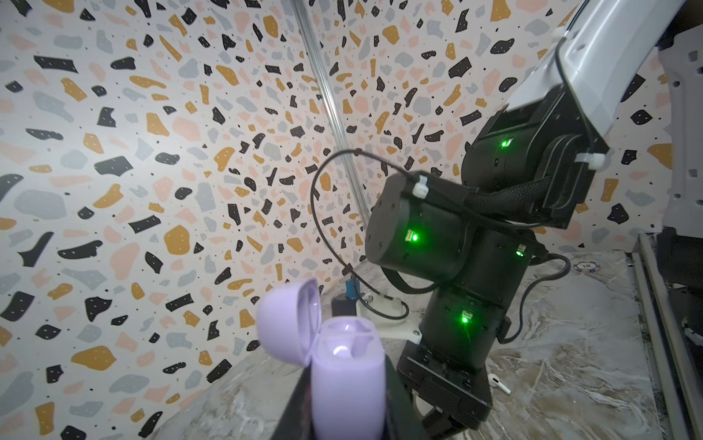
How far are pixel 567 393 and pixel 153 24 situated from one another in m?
1.02

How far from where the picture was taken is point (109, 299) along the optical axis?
50.2 centimetres

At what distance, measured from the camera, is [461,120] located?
703 mm

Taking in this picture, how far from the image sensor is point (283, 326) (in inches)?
2.70

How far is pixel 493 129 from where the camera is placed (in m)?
0.22

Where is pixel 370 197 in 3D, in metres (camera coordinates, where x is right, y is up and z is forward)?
(0.096, 0.128, 0.998)

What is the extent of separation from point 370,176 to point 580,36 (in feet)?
2.58

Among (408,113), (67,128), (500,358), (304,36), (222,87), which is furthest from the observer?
(304,36)

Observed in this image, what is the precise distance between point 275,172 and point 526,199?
719mm

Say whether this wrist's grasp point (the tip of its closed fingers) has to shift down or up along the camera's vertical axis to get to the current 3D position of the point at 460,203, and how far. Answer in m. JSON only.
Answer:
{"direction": "up", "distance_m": 0.070}

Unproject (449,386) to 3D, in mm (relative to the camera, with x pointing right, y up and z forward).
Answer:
(74, -104, 178)

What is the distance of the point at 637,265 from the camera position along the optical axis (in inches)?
18.68

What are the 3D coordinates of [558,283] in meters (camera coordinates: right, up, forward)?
(0.428, -0.096, 0.495)

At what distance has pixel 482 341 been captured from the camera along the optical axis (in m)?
0.19

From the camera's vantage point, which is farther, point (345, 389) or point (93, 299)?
point (93, 299)

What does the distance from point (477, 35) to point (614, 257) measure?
56.8cm

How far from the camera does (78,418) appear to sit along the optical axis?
1.508 feet

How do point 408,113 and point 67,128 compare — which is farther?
point 408,113

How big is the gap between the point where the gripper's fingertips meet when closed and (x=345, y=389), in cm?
3.6

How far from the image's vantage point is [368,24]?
0.77m

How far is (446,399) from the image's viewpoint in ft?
0.59

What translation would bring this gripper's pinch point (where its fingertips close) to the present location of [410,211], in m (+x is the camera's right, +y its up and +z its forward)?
(0.043, 0.063, 0.070)

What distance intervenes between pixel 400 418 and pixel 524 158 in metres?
0.18

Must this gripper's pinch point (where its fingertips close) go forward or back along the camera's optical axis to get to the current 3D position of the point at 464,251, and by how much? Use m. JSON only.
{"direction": "forward", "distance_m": 0.079}

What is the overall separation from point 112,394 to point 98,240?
29.0 cm

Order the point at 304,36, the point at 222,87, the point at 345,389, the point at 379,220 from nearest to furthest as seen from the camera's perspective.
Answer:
the point at 345,389 → the point at 379,220 → the point at 222,87 → the point at 304,36

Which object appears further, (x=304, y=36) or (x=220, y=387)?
(x=304, y=36)
